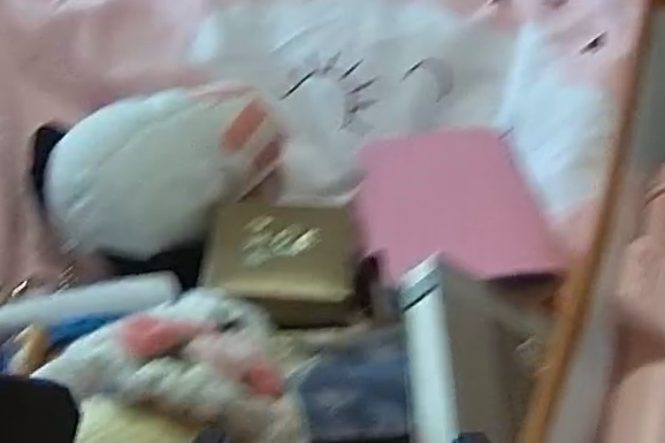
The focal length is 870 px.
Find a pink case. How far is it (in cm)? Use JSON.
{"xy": [456, 208], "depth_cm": 37.2}
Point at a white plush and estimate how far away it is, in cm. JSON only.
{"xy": [151, 186], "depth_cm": 36.3}
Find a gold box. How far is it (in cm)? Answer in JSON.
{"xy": [282, 249], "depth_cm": 35.3}
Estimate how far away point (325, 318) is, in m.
0.342
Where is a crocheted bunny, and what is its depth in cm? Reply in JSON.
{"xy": [185, 358], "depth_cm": 21.4}
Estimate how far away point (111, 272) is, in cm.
37.5
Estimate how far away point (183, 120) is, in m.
0.380
